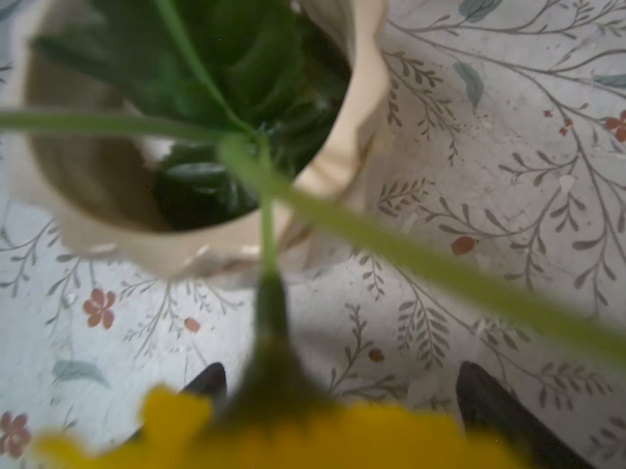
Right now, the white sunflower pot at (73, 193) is 95 millimeters from the gripper tips.
